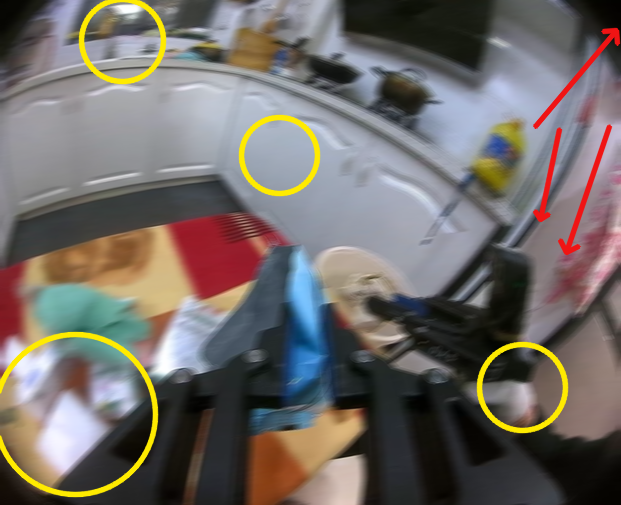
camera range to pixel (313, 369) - 10 centimetres
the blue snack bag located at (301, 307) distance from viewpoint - 11 centimetres
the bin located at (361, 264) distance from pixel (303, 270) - 53 centimetres
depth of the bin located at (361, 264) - 63 centimetres
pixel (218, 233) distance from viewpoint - 37 centimetres
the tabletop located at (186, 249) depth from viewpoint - 32 centimetres
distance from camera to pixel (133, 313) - 17 centimetres
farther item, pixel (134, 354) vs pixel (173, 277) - pixel (173, 277)
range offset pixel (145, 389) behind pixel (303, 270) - 4 centimetres
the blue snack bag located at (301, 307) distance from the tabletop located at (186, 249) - 28 centimetres
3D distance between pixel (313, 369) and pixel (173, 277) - 26 centimetres
